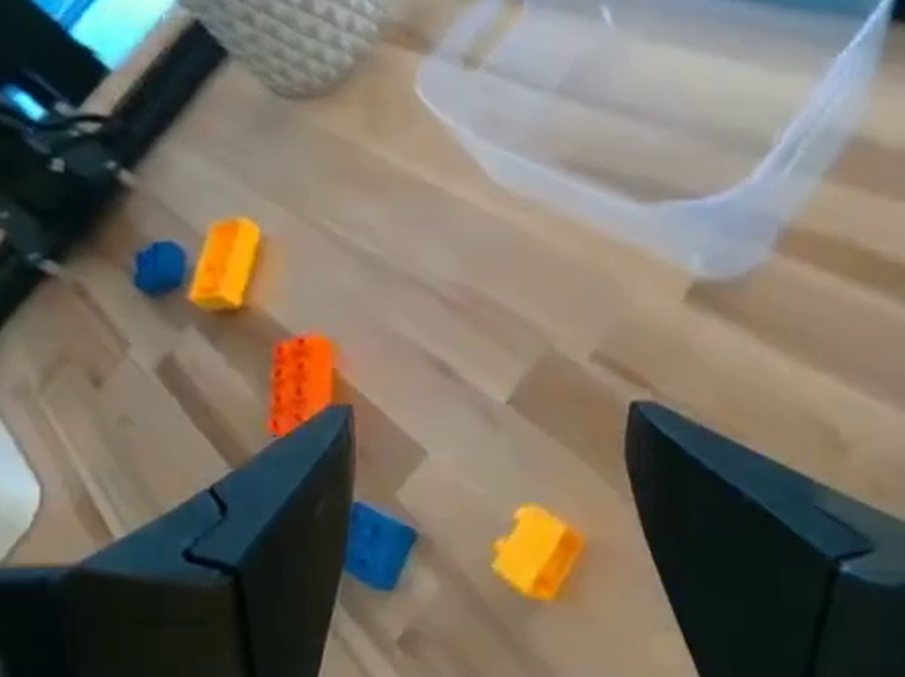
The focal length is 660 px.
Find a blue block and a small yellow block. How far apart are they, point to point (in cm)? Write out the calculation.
Blue block: at (385, 539), depth ≈ 32.1 cm
Small yellow block: at (537, 551), depth ≈ 27.3 cm
Gap in the image plane ≈ 6.8 cm
Depth gap = 32.1 - 27.3 = 4.8 cm
Total distance = sqrt(gap in the image plane^2 + depth gap^2) = sqrt(6.8^2 + 4.8^2) = 8.3 cm
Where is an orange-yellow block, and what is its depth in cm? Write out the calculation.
Pixel: (304, 354)
Edges: (273, 385), (332, 385)
Span in pixels = 332 - 273 = 59 px
Physical span ≈ 3.6 cm
Distance from the camera = focal length * physical span / span in pixels = 660 * 3.6 / 59 = 40.3 cm
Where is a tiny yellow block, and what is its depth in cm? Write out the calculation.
Pixel: (226, 261)
Edges: (213, 308), (238, 218)
Span in pixels = sqrt((238 - 213)^2 + (308 - 218)^2) = 93 px
Physical span ≈ 7.1 cm
Distance from the camera = focal length * physical span / span in pixels = 660 * 7.1 / 93 = 50.4 cm
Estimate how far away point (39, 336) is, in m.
0.59
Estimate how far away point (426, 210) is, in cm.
43.8
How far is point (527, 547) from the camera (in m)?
0.28
